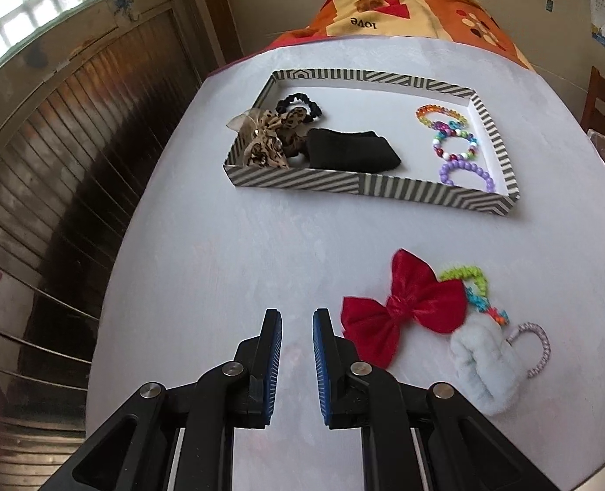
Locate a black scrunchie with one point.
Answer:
[298,102]

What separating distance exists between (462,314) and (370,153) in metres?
0.186

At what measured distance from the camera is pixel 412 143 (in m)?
0.310

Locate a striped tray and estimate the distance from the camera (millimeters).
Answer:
(342,184), 270 millimeters

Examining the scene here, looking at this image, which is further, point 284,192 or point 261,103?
point 261,103

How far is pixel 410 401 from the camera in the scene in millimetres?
67

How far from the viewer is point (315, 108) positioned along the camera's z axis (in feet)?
1.133

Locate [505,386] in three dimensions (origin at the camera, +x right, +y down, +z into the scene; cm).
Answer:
(14.9, 10.3, 13.5)

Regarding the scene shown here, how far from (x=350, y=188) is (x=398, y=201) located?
0.176ft

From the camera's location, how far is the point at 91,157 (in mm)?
317

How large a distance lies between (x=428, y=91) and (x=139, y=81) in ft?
1.734

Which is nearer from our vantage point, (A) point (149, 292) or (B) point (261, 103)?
(A) point (149, 292)

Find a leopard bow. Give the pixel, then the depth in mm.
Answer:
(267, 139), 265 mm

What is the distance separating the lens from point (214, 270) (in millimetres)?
256

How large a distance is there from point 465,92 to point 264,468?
54.0 centimetres

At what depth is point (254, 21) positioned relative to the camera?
0.608 metres

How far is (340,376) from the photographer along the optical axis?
75mm

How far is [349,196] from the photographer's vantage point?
0.281 metres

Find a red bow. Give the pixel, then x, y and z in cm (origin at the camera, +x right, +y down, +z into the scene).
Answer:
(403,305), at (8.0, 4.7, 19.9)

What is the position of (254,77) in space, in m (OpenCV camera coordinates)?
(-0.085, -0.303, 0.413)

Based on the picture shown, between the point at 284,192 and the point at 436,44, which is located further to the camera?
the point at 436,44
